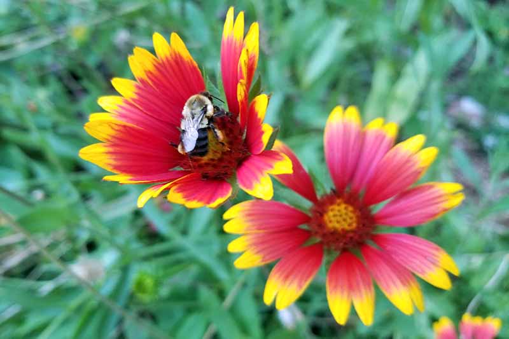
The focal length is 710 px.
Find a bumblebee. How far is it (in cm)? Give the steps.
Location: (198, 124)
Edge pixels: (191, 155), (207, 92)
Size in pixels = sqrt((207 - 191)**2 + (155 - 92)**2) = 65 px
Real size ~ 1.6 cm
Distance from the camera = focal length * real size / size in pixels = 710 * 1.6 / 65 = 17.5 cm
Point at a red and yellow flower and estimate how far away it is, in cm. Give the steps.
Location: (351, 222)
Edge pixels: (237, 266), (454, 182)
Size in pixels = sqrt((454 - 237)**2 + (266 - 182)**2) = 233 px
Real size ~ 5.8 cm
Distance from the camera = focal length * real size / size in pixels = 710 * 5.8 / 233 = 17.7 cm
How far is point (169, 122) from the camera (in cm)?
18.1
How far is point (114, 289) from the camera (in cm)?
23.7
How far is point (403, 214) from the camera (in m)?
0.18
